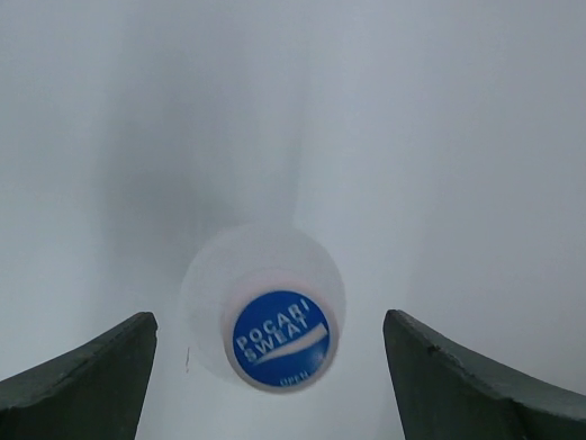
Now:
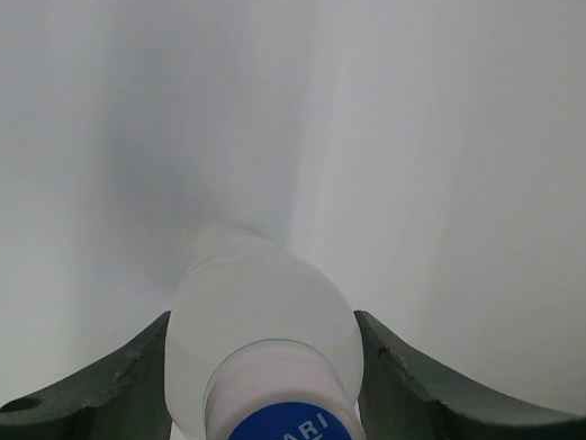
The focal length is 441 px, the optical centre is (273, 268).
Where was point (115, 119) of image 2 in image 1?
[140, 143]
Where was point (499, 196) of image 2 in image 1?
[472, 215]
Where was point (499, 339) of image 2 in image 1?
[478, 344]
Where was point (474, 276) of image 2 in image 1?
[452, 286]
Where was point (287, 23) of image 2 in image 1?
[287, 67]
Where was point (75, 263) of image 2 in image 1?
[100, 266]
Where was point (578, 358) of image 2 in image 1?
[551, 364]
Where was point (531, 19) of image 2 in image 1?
[492, 68]
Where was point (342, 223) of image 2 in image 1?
[334, 236]
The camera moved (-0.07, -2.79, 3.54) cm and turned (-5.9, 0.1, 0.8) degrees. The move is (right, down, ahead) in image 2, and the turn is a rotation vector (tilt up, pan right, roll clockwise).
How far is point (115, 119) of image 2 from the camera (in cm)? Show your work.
Same point in image 1: (140, 143)
Lens distortion: small
Without the rotation = (140, 143) rotated by (5.9, -0.1, -0.8) degrees = (132, 94)
Disparity in y = 94 - 119 = -25 px
Pixels from centre = 94 - 268 = -174 px
Depth = (focal length * move down - pixels from centre * move ahead) / disparity = (441 * (-2.79) - (-174) * 3.54) / (-25) = (-1230.39 - (-615.96)) / (-25) = -614.43 / (-25) = 24.6 cm
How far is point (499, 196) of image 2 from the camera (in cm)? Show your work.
Same point in image 1: (472, 215)
Lens distortion: small
Without the rotation = (472, 215) rotated by (5.9, -0.1, -0.8) degrees = (474, 165)
Disparity in y = 165 - 196 = -31 px
Pixels from centre = 165 - 268 = -103 px
Depth = (focal length * move down - pixels from centre * move ahead) / disparity = (441 * (-2.79) - (-103) * 3.54) / (-31) = (-1230.39 - (-364.62)) / (-31) = -865.77 / (-31) = 27.9 cm
